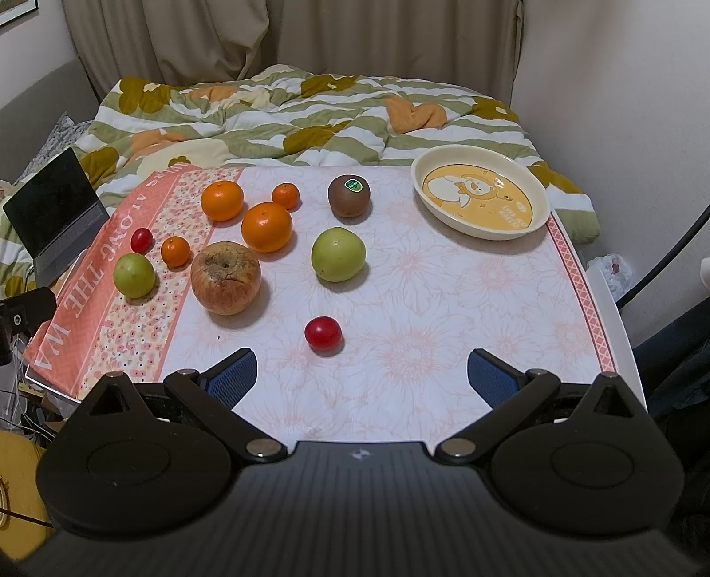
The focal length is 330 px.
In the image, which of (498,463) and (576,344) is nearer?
(498,463)

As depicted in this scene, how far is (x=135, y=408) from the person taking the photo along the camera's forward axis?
6.2 centimetres

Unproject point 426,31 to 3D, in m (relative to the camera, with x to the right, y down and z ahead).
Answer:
(0.301, -1.087, 1.172)

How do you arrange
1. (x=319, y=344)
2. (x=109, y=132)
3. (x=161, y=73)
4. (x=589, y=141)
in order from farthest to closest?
(x=161, y=73), (x=109, y=132), (x=589, y=141), (x=319, y=344)

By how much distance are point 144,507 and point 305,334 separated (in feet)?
0.83

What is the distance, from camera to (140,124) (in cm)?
89.6

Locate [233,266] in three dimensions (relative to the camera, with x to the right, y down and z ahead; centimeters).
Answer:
(-11.6, -0.7, 29.1)

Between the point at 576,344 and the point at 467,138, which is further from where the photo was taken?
the point at 467,138

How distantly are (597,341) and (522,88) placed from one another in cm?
130.3

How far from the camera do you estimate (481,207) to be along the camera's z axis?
424mm

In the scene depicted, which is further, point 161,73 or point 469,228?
point 161,73

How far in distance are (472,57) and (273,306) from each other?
1543 millimetres

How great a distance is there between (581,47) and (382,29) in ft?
2.81

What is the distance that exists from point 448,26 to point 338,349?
1.51 m

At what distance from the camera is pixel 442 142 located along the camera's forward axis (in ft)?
2.99

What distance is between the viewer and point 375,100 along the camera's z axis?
1.03m

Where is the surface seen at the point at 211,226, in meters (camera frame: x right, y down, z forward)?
(-0.194, -0.062, 0.403)

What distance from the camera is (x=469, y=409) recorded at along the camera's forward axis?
0.860ft

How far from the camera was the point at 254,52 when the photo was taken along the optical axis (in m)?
1.14

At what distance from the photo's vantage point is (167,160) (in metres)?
0.78

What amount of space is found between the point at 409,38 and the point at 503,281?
4.486ft

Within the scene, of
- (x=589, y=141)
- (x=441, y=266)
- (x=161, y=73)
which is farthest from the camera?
(x=161, y=73)

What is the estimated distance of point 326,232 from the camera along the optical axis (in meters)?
0.33
